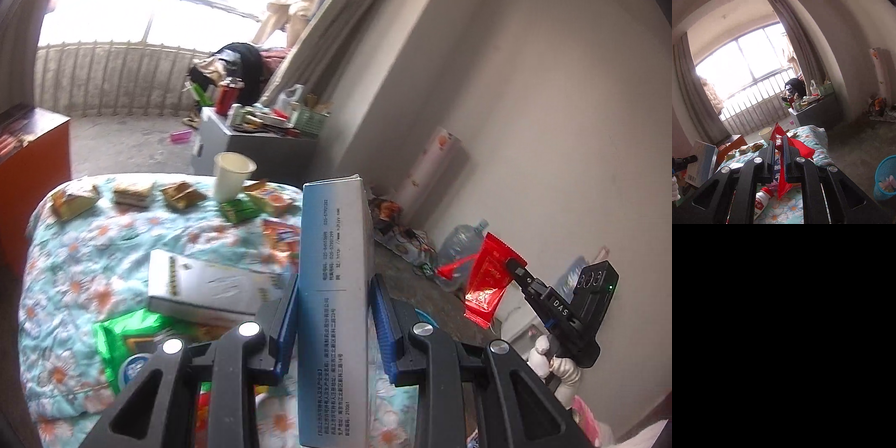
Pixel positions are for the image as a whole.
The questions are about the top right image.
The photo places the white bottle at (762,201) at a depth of 0.21m.
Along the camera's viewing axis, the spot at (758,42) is 2.25m out.
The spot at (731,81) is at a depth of 2.33m.
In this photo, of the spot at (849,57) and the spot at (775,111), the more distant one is the spot at (775,111).
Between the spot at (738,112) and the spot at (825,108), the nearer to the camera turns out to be the spot at (825,108).
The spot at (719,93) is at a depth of 2.15m.
